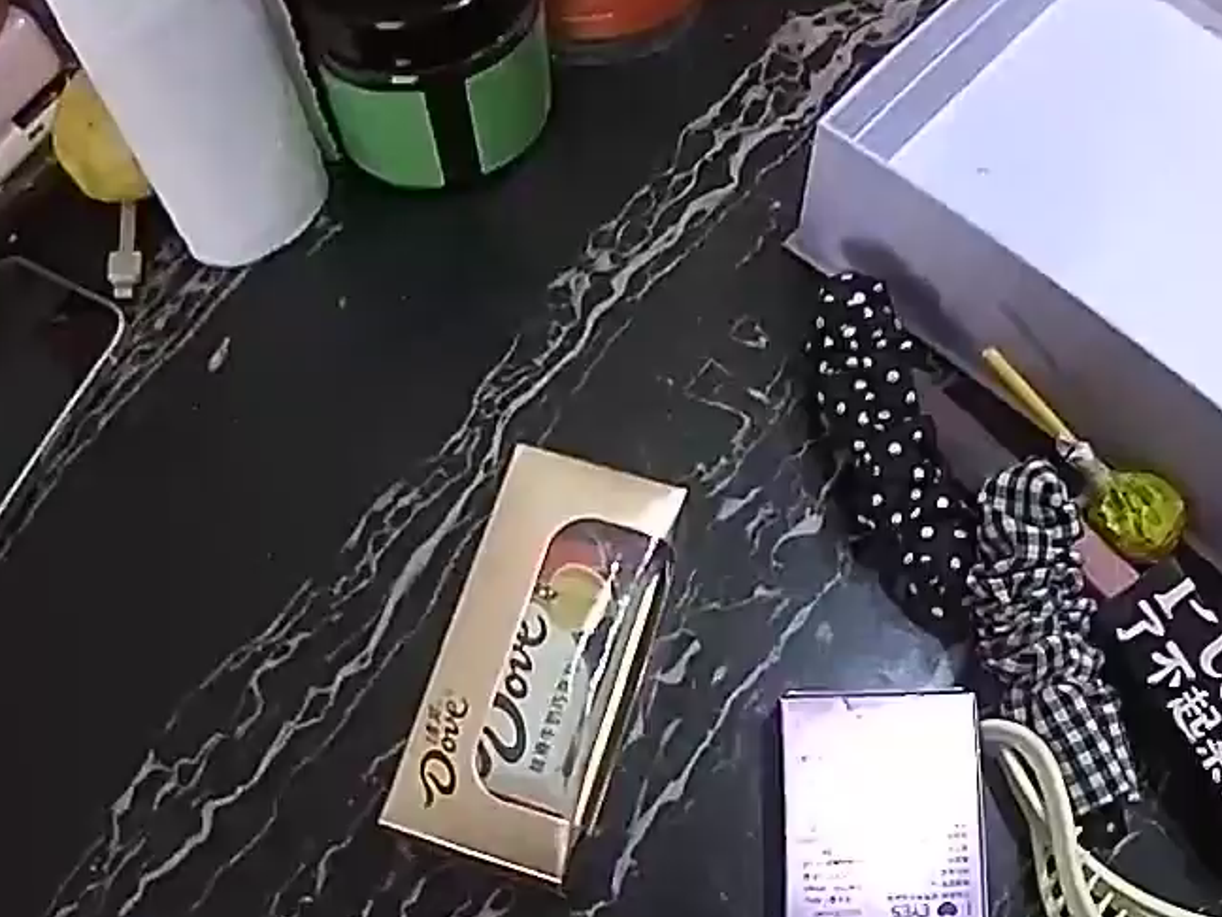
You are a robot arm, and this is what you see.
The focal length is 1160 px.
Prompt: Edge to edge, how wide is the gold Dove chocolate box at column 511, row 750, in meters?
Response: Roughly 0.044 meters

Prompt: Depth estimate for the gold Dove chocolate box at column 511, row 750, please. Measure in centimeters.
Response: Roughly 25.9 centimeters

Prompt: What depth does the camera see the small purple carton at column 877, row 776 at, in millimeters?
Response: Roughly 277 millimeters

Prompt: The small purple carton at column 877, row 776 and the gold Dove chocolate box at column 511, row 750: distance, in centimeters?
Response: Roughly 8.9 centimeters

